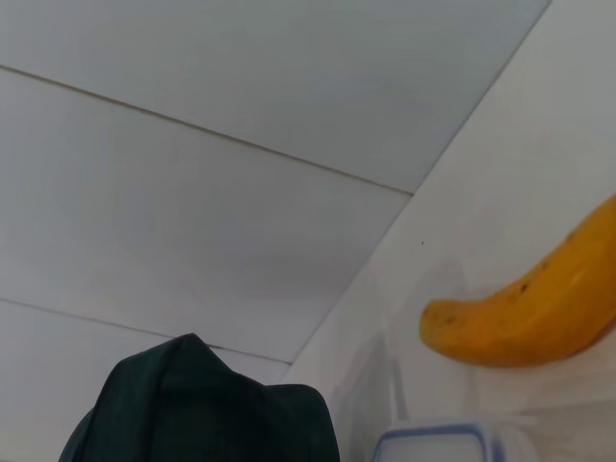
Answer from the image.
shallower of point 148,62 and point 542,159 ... Point 542,159.
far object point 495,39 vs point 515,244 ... Point 495,39.
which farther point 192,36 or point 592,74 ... Point 192,36.
